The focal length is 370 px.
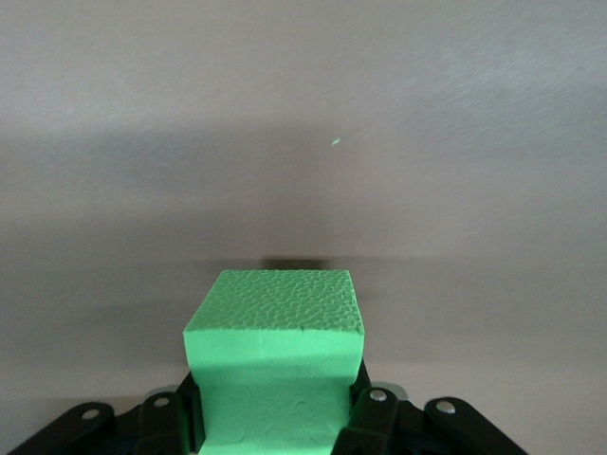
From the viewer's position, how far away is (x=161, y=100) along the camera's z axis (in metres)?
0.18

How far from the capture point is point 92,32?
173mm

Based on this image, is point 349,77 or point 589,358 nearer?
point 349,77

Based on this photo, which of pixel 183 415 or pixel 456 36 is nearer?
pixel 183 415

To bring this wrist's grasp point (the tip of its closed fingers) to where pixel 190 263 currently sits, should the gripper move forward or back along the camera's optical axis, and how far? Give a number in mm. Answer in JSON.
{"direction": "forward", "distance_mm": 38}

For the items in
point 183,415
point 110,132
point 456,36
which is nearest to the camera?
point 183,415

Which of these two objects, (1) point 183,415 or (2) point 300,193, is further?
(2) point 300,193

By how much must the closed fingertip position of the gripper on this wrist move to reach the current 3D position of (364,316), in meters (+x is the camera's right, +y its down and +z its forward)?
(0.043, -0.012, 0.038)

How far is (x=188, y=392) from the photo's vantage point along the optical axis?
120mm

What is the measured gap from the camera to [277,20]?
165mm

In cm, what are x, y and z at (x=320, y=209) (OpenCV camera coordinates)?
(0.7, -1.0, 18.8)

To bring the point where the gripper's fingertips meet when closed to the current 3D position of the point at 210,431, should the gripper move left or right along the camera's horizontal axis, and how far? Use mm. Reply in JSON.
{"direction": "left", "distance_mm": 22}

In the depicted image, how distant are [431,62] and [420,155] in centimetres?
4.2

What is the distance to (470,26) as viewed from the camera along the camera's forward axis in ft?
0.52

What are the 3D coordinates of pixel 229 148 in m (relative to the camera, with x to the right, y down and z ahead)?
(-0.038, -0.040, 0.183)

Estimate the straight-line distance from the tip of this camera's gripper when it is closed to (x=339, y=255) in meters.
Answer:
0.06

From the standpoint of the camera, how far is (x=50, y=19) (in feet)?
0.57

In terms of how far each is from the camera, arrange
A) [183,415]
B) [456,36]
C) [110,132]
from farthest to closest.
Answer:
1. [110,132]
2. [456,36]
3. [183,415]

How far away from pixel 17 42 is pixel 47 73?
0.061 feet

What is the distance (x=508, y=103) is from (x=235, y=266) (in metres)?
0.16

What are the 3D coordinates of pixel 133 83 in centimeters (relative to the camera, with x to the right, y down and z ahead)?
(-8.4, -7.1, 17.8)

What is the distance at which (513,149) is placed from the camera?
172mm

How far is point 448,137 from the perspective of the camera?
0.567 ft

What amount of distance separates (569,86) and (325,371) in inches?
6.40

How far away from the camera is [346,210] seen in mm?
187

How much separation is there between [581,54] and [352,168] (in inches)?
4.34

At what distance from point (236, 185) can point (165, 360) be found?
11.7 centimetres
